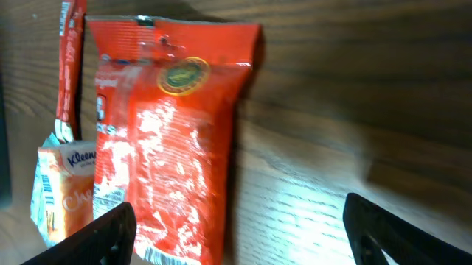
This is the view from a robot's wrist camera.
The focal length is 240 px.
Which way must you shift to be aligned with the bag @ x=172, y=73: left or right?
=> left
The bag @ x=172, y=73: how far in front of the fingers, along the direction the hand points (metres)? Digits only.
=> 0.059
